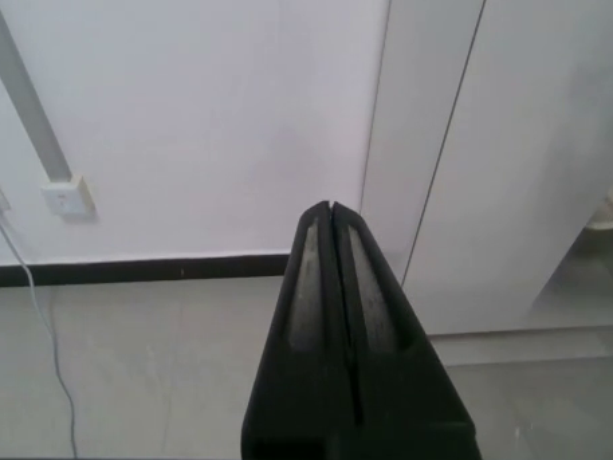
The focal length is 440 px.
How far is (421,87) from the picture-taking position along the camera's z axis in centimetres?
48.4

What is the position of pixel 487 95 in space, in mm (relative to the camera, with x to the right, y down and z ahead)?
(168, -125, 409)

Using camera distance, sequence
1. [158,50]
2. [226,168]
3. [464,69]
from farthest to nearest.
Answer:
[226,168], [158,50], [464,69]

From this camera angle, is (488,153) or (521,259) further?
(521,259)

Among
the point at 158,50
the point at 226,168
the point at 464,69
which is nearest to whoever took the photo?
the point at 464,69

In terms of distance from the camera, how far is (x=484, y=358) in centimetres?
82.6

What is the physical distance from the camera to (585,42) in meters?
0.39

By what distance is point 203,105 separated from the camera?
2.132ft

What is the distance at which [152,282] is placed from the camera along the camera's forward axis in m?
0.88

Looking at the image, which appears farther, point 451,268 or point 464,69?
point 451,268

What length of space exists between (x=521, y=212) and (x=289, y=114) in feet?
1.17

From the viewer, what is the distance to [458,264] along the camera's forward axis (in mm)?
591

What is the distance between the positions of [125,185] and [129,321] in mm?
273

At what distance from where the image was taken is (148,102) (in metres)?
0.64

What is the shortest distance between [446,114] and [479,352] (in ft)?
1.86

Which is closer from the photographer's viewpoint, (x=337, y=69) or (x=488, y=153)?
(x=488, y=153)

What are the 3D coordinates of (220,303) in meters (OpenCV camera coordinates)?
(-0.174, 0.149, 0.860)

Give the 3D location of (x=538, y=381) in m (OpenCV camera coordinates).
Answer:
(0.435, 0.286, 0.817)

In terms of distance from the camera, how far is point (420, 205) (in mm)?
502

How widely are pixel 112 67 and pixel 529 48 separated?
51.8cm

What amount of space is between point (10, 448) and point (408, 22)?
86.4cm

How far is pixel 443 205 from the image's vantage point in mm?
505

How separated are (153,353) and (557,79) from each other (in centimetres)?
74.4
